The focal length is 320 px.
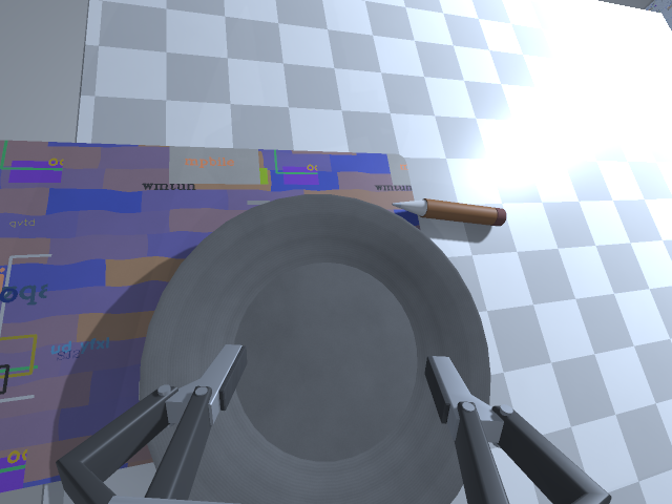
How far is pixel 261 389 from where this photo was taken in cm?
22.4

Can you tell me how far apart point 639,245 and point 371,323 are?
0.341m

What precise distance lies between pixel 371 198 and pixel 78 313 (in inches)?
9.33

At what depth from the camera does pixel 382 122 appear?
1.080 feet

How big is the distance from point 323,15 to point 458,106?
179mm

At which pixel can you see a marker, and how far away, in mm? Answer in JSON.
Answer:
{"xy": [455, 211], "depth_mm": 295}

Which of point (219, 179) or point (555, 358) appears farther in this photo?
point (555, 358)

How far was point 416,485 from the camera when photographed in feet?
0.717

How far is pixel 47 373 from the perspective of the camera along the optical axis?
0.201m

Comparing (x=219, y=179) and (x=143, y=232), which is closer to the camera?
(x=143, y=232)

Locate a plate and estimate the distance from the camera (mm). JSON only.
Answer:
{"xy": [319, 355], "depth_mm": 240}

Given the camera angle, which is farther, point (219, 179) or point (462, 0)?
point (462, 0)

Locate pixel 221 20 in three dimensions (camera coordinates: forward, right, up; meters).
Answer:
(0.318, -0.113, 0.228)

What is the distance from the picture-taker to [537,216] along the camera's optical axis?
13.44 inches

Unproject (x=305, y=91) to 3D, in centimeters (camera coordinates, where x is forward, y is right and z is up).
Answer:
(31.7, -3.0, 15.7)

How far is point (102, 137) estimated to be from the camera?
0.255 meters

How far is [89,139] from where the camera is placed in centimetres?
25.2

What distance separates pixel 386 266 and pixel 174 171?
189 millimetres

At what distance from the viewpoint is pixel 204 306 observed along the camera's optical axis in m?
0.222
